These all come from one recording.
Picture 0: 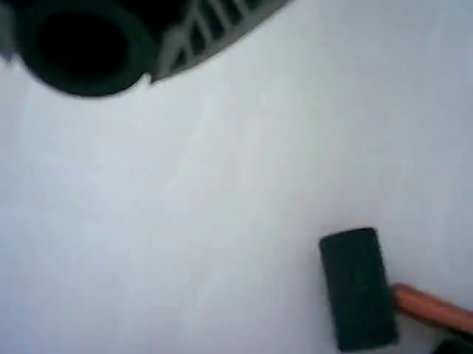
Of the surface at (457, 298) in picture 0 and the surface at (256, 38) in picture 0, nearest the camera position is the surface at (256, 38) in picture 0.
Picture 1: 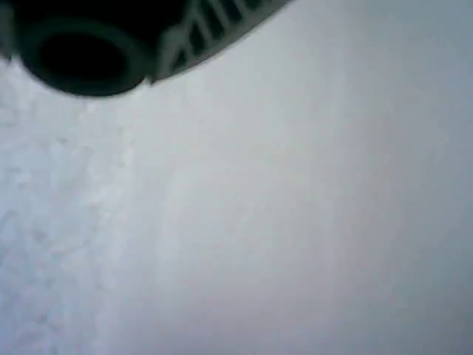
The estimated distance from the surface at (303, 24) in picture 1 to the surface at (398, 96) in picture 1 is 8 cm.
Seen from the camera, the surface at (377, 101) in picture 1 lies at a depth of 23 cm.
